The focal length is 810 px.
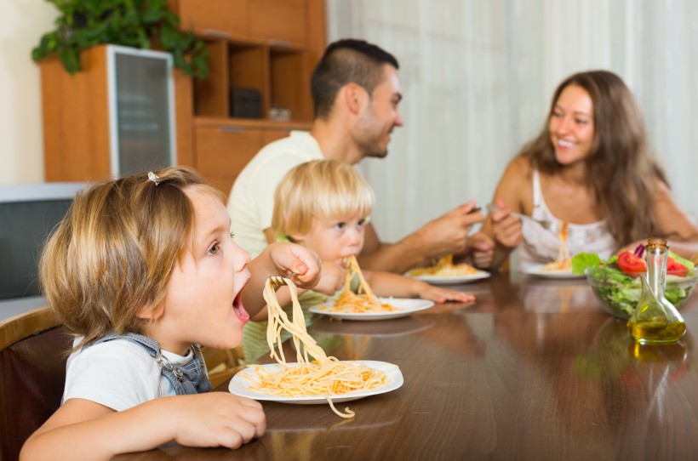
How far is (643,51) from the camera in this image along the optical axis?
4762 mm

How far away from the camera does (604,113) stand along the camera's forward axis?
323 cm

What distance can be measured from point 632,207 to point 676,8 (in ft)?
7.00

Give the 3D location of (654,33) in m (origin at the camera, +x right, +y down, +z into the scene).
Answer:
(1.78, -1.15, 4.71)

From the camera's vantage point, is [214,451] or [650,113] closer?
[214,451]

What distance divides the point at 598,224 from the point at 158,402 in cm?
249

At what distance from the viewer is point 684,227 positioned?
296 centimetres

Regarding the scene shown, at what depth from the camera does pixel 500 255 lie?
296cm

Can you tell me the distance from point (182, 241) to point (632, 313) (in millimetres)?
990

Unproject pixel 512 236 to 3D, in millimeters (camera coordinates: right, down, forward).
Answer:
(581, 23, 2859)

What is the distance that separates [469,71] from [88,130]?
2.54 meters

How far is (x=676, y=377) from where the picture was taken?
120cm

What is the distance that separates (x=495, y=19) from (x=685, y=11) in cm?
124

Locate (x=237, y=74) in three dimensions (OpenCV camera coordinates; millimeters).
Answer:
(-826, -1161, 5992)

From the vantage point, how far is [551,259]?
3.19 m

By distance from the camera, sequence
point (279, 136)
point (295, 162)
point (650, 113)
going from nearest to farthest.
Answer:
point (295, 162) → point (650, 113) → point (279, 136)

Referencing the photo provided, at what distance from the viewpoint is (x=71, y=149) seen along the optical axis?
481 centimetres

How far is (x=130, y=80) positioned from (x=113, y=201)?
152 inches

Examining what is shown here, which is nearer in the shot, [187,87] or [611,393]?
[611,393]

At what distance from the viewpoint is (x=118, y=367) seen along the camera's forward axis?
3.59ft

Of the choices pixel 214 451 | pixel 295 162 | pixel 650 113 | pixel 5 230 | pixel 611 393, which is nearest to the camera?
pixel 214 451

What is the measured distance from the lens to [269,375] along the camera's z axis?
45.7 inches

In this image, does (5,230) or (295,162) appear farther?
(5,230)
